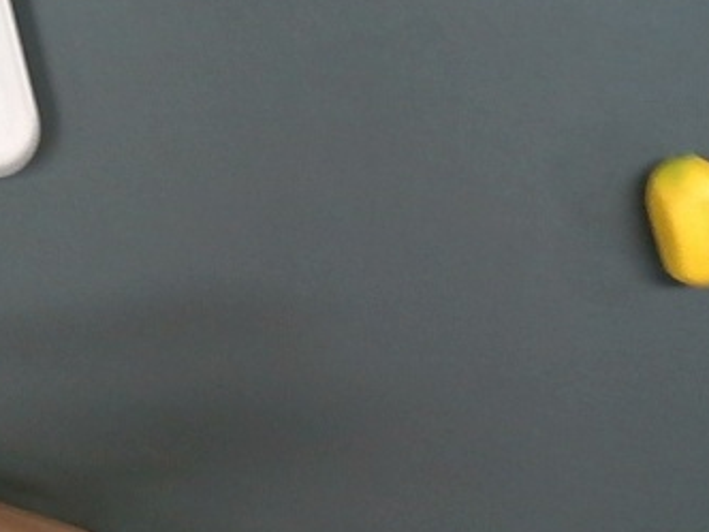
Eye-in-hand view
Question: Depth to the point at (250,362), please. (Unit: inches) Number only.
Answer: 22.0

Question: is the point at (513,379) closer than 9 inches to the camera
Reply YES or NO.
Answer: NO

Question: Please report the distance between the lens and the point at (325,184). (Unit: inches) Number only.
Answer: 20.8

Question: Distance, the point at (325,184) to the point at (584,45)? (Unit: inches) Number only.
Answer: 7.0

